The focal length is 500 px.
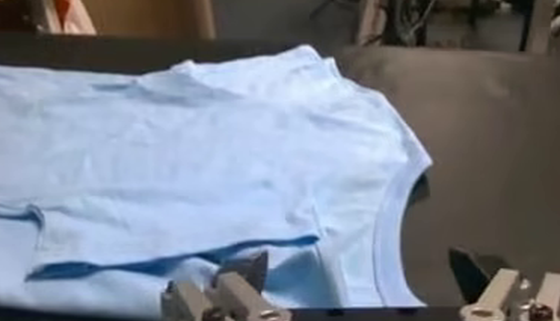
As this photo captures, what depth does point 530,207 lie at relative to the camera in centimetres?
32.7

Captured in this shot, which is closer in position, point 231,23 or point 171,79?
point 171,79

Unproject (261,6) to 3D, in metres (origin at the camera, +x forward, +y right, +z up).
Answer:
(3.666, -0.127, 1.135)

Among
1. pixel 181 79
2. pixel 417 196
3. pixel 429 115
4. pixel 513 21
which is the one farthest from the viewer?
pixel 513 21

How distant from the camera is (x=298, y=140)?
1.337ft

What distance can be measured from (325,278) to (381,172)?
11.0 cm

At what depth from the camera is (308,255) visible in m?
0.291

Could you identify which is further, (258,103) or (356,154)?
(258,103)

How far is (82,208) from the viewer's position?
1.144ft

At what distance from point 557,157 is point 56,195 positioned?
37.8cm

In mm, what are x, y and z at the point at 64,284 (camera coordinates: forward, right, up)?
(292, -118, -68)

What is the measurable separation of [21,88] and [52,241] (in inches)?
10.31

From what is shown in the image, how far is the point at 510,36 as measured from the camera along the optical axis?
2937mm

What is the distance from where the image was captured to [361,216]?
32.5cm

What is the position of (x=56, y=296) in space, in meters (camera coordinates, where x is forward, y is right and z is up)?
(0.285, -0.120, -0.073)

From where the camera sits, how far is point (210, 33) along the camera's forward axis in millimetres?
1623

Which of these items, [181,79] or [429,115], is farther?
[181,79]

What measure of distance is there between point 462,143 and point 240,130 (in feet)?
0.612

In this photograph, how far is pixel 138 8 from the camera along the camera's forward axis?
2006 millimetres

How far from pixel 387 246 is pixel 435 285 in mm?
37

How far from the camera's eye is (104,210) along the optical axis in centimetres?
34.8

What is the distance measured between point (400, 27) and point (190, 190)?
2115 mm

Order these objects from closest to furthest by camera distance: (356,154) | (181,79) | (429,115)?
(356,154)
(429,115)
(181,79)
